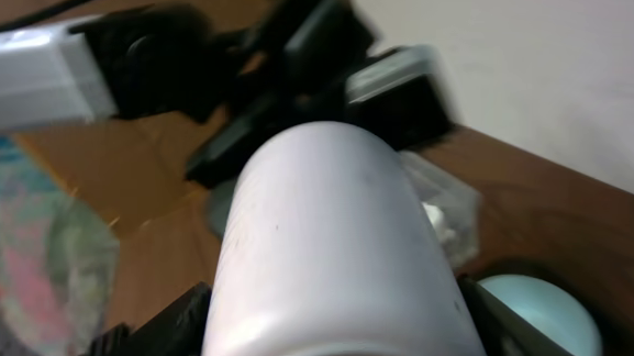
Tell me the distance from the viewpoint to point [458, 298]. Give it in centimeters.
8.1 centimeters

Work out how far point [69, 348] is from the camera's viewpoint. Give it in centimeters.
103.6 centimeters

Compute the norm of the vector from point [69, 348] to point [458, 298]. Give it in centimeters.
129.8 centimeters

